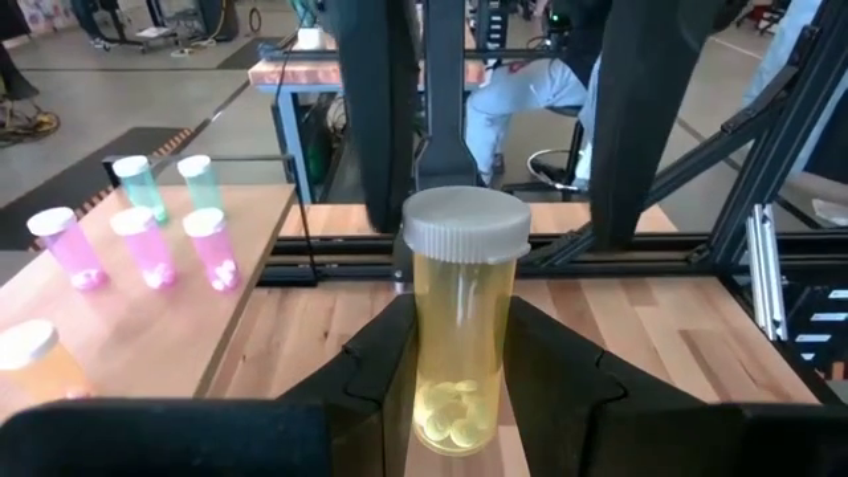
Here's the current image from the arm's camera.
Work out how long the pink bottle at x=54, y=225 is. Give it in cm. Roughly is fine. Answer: 7 centimeters end to end.
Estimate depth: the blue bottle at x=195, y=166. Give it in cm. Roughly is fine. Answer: The blue bottle at x=195, y=166 sits about 37 centimeters away.
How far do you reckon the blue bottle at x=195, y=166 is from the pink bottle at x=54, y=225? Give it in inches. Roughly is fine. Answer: 4 inches
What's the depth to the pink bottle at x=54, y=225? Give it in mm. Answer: Approximately 305 millimeters.
